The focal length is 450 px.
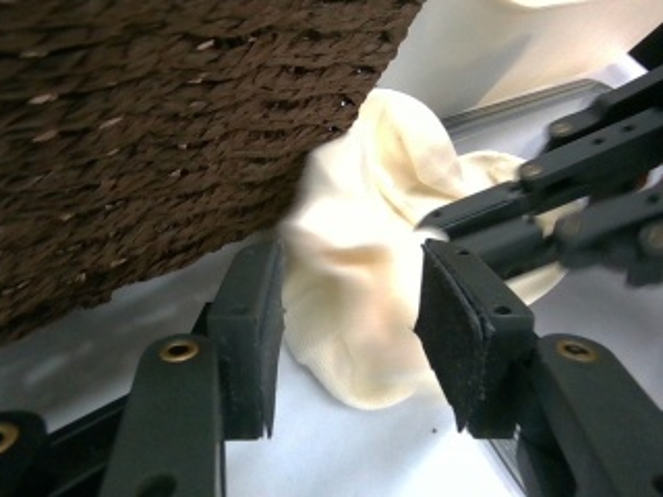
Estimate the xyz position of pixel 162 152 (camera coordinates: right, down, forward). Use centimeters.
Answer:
(-3.9, -2.2, 10.1)

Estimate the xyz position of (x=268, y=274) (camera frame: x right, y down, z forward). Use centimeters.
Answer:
(-1.2, 0.5, 8.7)

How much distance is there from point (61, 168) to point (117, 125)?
0.045ft

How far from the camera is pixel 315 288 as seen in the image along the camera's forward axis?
0.454ft

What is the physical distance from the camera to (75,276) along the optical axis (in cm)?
11.6

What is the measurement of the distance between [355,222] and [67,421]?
98 mm

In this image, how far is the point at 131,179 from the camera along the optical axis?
0.102 metres

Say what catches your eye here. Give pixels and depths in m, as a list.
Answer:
- sock (357, 299): 0.130 m

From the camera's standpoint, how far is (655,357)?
0.739 feet

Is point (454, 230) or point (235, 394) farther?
point (454, 230)

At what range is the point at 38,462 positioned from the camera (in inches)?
2.12

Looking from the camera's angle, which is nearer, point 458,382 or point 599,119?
point 458,382

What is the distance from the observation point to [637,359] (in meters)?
0.220

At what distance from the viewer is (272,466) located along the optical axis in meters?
0.134

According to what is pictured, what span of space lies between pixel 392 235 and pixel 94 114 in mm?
96

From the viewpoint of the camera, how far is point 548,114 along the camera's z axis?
30.5 cm

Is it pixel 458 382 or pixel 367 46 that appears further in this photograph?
pixel 367 46

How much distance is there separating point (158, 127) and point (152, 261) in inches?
2.19
